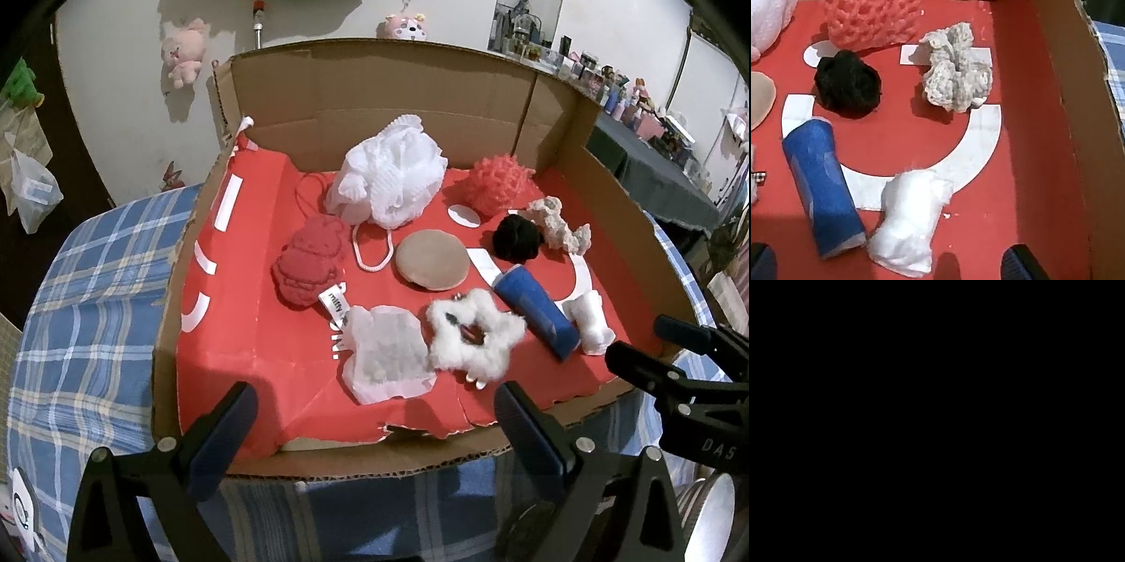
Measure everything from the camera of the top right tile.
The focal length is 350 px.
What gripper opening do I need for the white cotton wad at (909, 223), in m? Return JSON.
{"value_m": 0.026}
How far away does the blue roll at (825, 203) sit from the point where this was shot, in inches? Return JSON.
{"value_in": 6.6}
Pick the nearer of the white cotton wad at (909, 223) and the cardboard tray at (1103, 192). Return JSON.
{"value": "cardboard tray"}
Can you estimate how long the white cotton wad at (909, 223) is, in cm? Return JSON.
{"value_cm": 5.0}
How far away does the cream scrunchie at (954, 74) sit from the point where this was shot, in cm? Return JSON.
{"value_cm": 18.3}
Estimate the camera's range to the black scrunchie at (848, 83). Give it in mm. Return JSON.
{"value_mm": 188}
